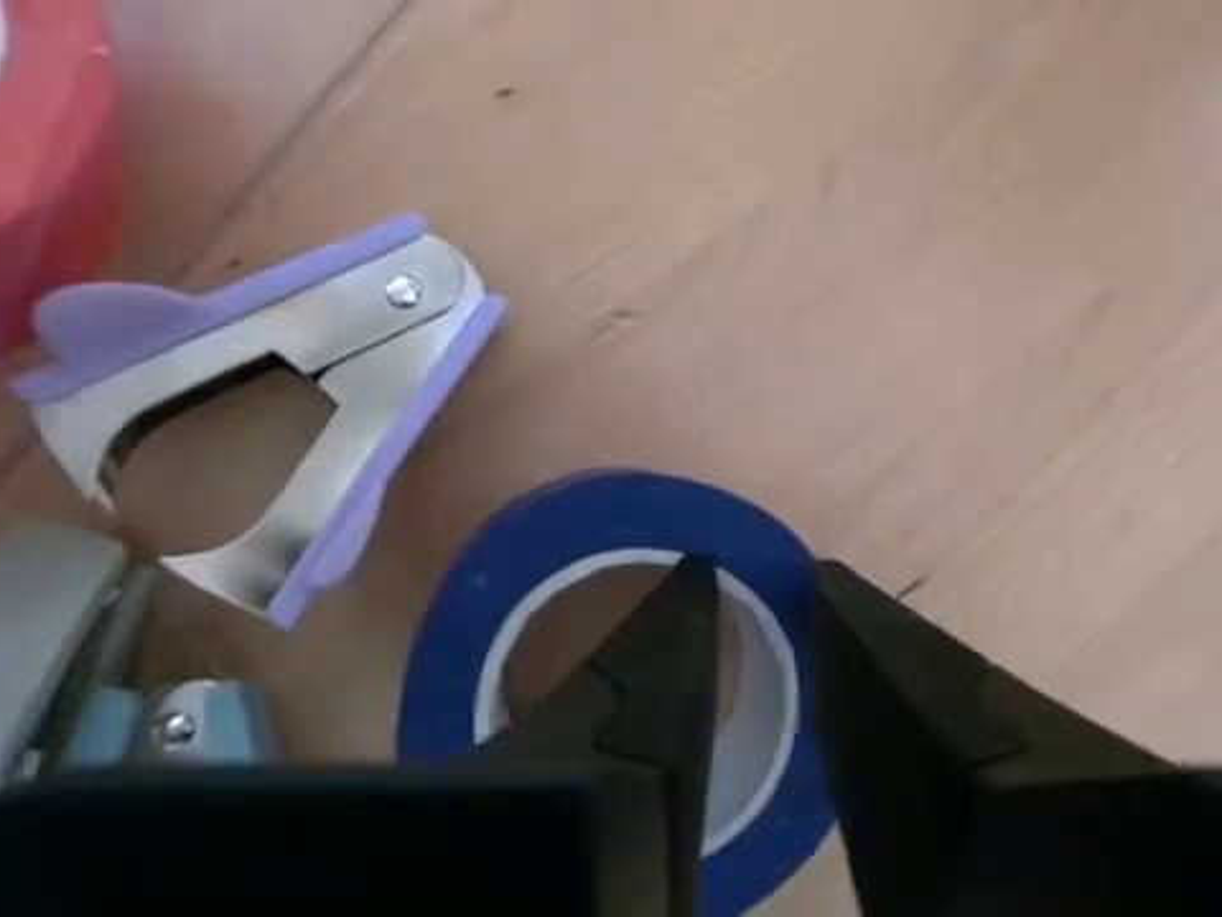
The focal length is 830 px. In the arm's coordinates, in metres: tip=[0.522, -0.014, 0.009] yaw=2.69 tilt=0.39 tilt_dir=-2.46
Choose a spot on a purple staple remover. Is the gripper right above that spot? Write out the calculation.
Purple staple remover: at (372, 314)
Spot straight below the gripper: (768, 596)
Error right in the picture ≈ -0.051 m
Error up in the picture ≈ 0.035 m
Picture right, in the arm's axes = (cos(yaw), sin(yaw)) = (cos(2.69), sin(2.69)) = (-0.900, 0.436)
Picture up, in the arm's axes = (-sin(yaw), cos(yaw)) = (-0.436, -0.900)
Move = error right · picture right + error up · picture up = -0.051 · (-0.900, 0.436) + 0.035 · (-0.436, -0.900) = (0.031, -0.054) m
New position = tip + move = (0.522, -0.014) + (0.031, -0.054) = (0.553, -0.068) m
Distance to move = √(0.031² + (-0.054)²) = 0.062 m
Lined up (within 0.02 m)? 0.062 ≥ 0.02, so no
